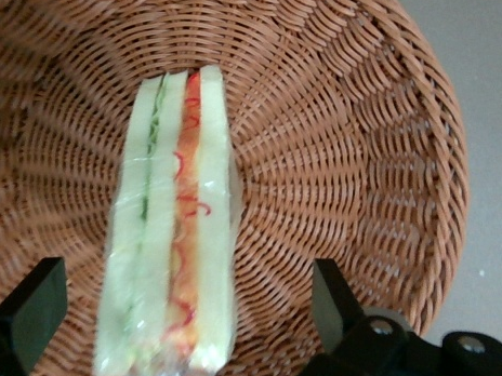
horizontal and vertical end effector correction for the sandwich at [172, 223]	0.009 metres to the left; 0.012 metres up
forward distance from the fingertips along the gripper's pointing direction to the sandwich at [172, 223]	0.013 metres
